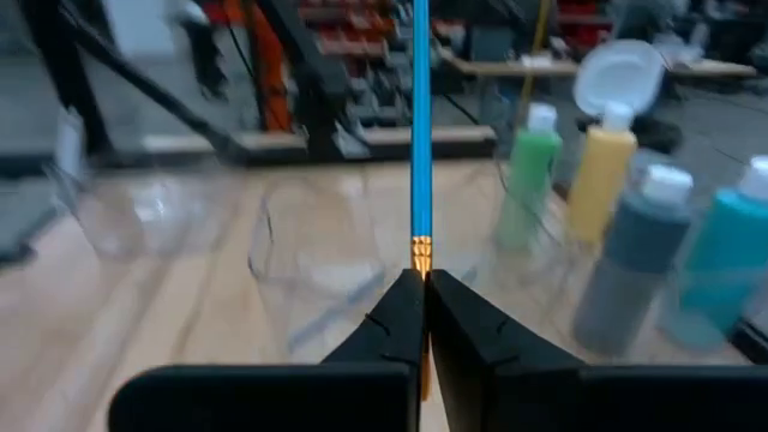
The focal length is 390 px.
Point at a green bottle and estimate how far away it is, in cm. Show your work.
Position in the image: (540, 142)
Edges: (509, 172), (549, 182)
Size in pixels = sqrt((549 - 509)**2 + (182 - 172)**2) = 41 px
True size ~ 4.5 cm
Distance from the camera = focal length * true size / size in pixels = 390 * 4.5 / 41 = 42.8 cm
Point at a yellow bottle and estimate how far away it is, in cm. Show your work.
Position in the image: (612, 142)
Edges: (582, 242), (622, 105)
Size in pixels = sqrt((622 - 582)**2 + (242 - 105)**2) = 143 px
True size ~ 16.6 cm
Distance from the camera = focal length * true size / size in pixels = 390 * 16.6 / 143 = 45.3 cm
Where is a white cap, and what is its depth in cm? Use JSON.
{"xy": [667, 181], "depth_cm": 27.5}
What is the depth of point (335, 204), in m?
0.57
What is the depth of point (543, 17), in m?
2.31
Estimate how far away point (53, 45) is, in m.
0.53
